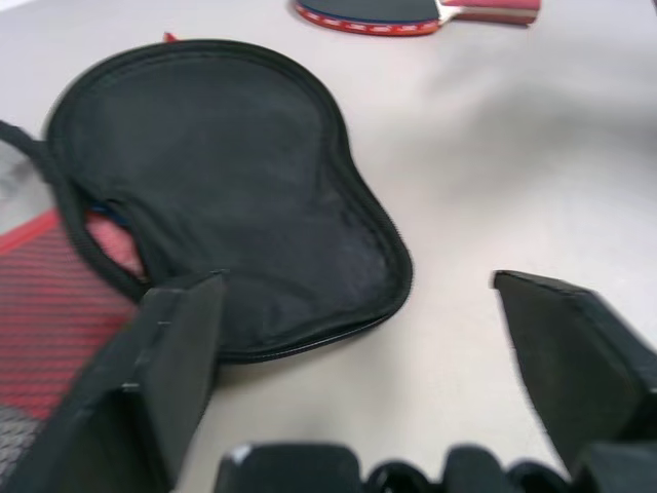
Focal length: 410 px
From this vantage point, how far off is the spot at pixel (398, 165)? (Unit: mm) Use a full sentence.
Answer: The camera is separated from the spot at pixel (398, 165) by 241 millimeters.
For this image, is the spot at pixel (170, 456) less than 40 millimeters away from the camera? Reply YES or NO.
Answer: NO
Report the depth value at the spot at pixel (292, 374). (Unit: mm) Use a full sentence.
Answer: The scene depth at the spot at pixel (292, 374) is 156 millimeters.
